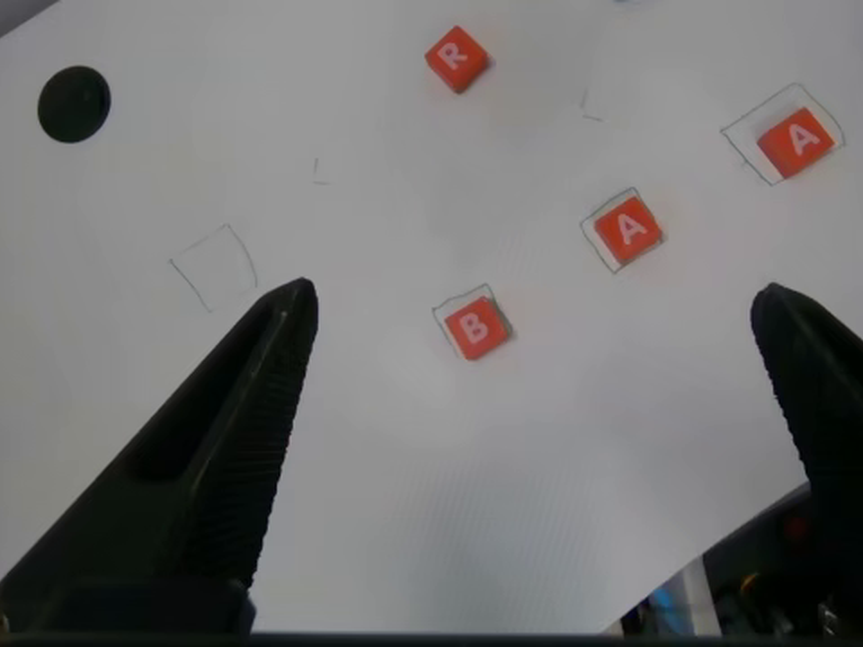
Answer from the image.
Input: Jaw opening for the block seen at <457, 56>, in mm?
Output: ~33 millimeters
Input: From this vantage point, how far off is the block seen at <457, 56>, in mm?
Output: ~376 millimeters
